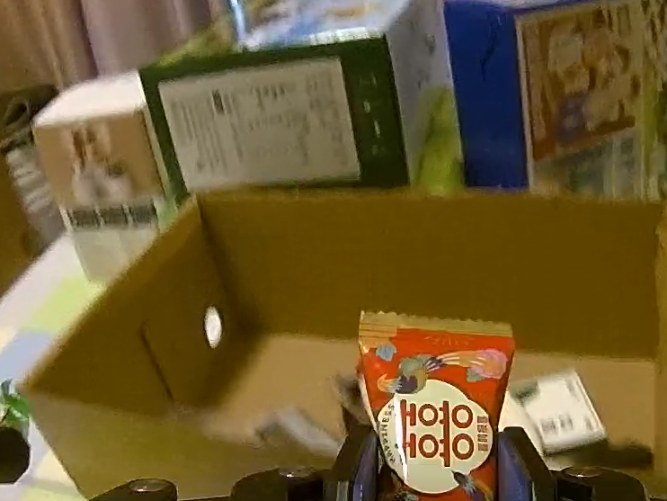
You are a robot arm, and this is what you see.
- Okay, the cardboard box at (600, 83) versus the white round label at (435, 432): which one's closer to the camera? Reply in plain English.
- The white round label is in front.
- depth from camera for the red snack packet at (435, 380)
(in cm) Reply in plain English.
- Approximately 15.0 cm.
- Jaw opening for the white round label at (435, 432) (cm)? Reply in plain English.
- It's about 2.4 cm across.
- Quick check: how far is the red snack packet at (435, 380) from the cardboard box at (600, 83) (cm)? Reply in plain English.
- It comes to 41.3 cm.
